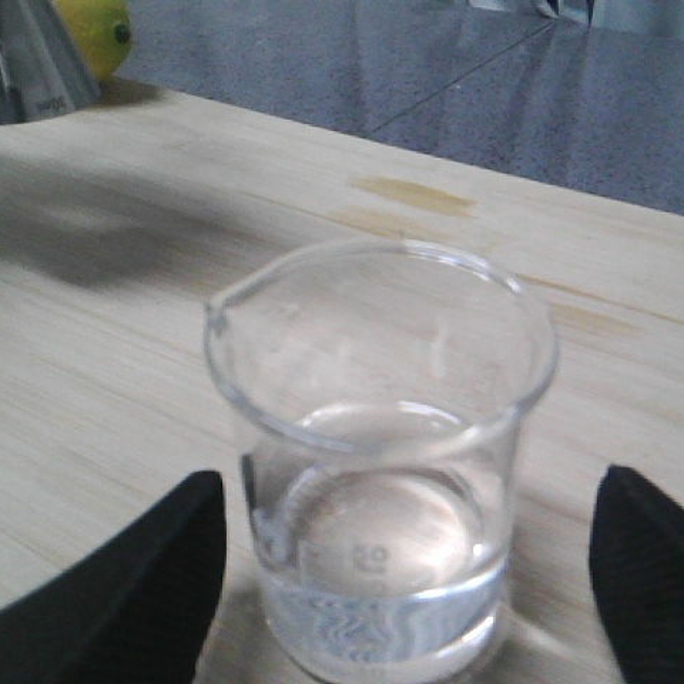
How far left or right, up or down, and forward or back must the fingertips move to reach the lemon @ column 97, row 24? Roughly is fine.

141 millimetres left, 87 millimetres up and 243 millimetres forward

